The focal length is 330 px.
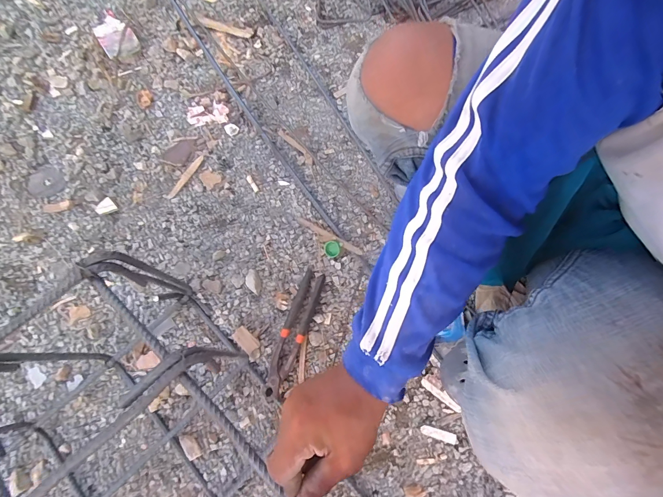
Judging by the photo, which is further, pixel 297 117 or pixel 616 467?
pixel 297 117

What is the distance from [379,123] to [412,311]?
6.81 inches

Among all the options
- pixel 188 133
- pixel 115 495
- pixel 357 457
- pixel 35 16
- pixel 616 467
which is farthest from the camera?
pixel 35 16

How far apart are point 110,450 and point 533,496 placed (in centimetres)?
61.5

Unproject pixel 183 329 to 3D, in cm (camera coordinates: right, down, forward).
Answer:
(-26.6, 14.6, 58.2)

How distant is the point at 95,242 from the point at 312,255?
416mm

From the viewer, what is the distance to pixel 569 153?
0.23 m

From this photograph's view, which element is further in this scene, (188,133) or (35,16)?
(35,16)

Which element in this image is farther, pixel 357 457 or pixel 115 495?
pixel 115 495

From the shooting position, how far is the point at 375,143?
1.048 ft

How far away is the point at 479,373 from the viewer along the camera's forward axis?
0.765ft

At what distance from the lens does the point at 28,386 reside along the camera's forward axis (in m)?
0.56

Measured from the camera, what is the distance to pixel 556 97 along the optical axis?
19.5 centimetres

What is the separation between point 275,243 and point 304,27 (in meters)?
0.55

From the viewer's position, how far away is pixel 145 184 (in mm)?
658

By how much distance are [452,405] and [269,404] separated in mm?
308

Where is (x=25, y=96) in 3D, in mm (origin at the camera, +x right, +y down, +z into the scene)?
(-662, -329, 702)

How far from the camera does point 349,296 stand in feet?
1.97

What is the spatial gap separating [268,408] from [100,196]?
522 mm

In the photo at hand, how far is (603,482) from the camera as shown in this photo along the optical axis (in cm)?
17.4

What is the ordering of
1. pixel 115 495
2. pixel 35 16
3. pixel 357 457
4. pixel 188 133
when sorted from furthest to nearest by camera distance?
pixel 35 16 > pixel 188 133 > pixel 115 495 > pixel 357 457

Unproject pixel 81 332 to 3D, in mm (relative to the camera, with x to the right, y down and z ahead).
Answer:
(-443, 149, 577)

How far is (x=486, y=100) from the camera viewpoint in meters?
0.23
